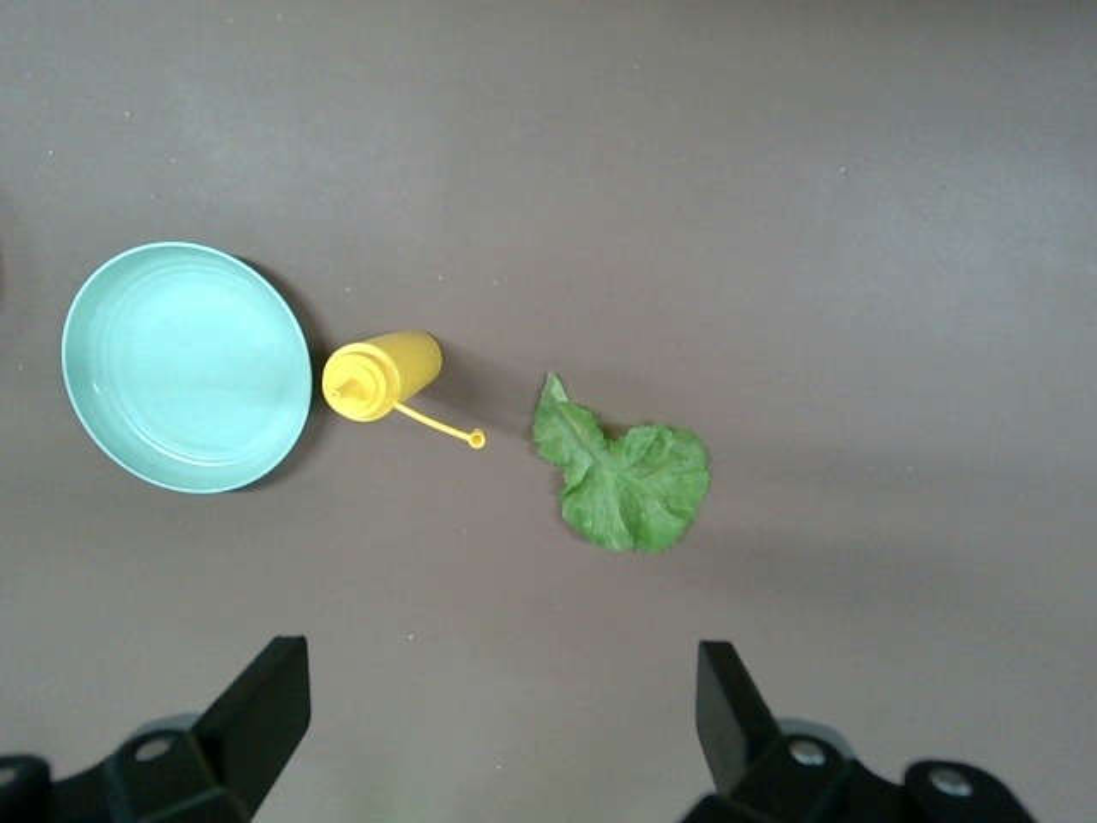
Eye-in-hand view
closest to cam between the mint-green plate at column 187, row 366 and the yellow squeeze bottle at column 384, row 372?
the yellow squeeze bottle

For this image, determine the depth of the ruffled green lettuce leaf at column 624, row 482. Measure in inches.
21 inches

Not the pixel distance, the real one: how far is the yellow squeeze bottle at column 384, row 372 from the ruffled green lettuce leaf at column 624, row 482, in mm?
231 millimetres

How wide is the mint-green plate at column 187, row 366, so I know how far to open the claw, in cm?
20 centimetres

